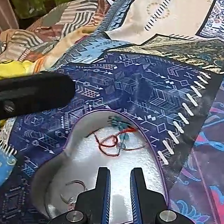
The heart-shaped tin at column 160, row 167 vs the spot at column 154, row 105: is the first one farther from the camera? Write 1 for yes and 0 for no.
0

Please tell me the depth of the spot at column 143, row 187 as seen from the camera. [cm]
9.7 centimetres

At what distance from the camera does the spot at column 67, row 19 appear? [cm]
90.7 centimetres

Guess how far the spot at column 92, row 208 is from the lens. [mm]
84 millimetres

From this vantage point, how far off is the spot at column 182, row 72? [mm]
205 millimetres

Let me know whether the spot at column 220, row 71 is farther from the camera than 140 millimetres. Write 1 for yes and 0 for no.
1

